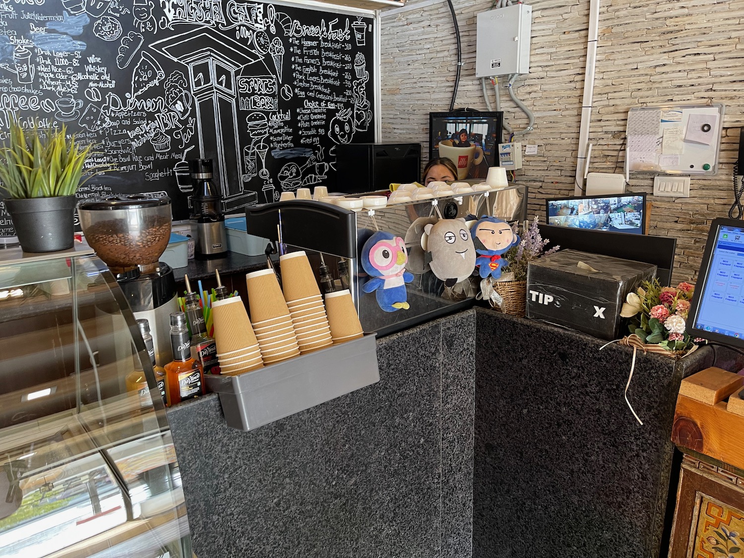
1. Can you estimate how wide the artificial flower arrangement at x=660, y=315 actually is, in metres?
0.21 meters
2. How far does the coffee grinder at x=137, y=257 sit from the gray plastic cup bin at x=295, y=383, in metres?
0.50 meters
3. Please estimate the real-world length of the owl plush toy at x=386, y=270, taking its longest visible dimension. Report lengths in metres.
0.23 meters
